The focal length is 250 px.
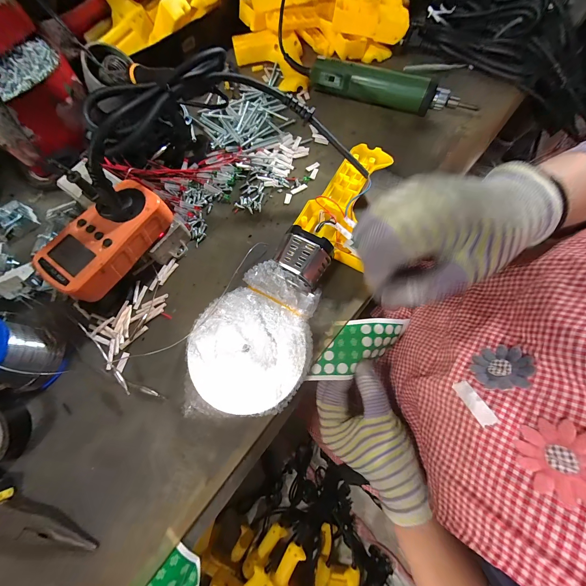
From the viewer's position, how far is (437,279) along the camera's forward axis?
0.555 ft

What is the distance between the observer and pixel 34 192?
13.87 inches

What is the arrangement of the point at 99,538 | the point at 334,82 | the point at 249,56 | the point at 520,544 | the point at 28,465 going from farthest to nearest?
the point at 249,56 → the point at 334,82 → the point at 28,465 → the point at 99,538 → the point at 520,544

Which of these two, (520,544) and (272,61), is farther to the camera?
(272,61)

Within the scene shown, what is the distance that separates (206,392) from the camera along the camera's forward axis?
0.238 meters

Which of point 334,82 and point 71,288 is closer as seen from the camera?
point 71,288

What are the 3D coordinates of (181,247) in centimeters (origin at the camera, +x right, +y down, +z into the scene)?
(-13.7, -5.7, 30.9)

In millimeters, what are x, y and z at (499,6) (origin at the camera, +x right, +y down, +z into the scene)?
(306, -426, 371)

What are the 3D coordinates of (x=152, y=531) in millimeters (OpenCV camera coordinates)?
(-120, 204, 214)

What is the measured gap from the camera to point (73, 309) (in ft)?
0.921

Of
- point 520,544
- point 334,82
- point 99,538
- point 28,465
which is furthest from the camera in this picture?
point 334,82

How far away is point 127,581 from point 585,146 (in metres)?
0.533

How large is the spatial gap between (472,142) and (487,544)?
44.3 cm

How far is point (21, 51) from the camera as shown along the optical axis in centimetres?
34.3

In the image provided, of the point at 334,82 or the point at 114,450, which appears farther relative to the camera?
the point at 334,82

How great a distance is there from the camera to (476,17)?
1.271 feet

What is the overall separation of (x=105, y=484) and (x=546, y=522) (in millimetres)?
321

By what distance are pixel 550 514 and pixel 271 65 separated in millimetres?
609

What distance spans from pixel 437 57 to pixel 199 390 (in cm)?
61.2

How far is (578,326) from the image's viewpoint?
0.145 meters

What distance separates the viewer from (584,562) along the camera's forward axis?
0.372 ft

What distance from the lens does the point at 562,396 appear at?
0.485 ft

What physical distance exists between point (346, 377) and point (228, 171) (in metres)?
0.306
